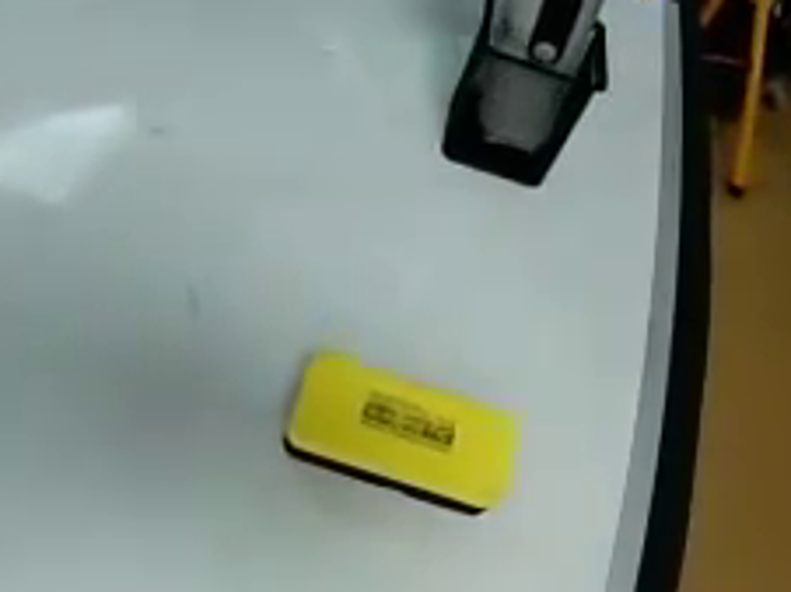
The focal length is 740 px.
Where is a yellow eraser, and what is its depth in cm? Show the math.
Location: (400, 436)
Edge pixels: (298, 399), (508, 469)
Apparent size = sqrt((508 - 298)^2 + (469 - 399)^2) = 221 px
True size: about 10.6 cm
Depth = focal length * true size / apparent size = 740 * 10.6 / 221 = 35.5 cm
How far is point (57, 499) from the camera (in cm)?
33.8
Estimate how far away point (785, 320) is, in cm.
148.5
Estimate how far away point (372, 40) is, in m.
0.505
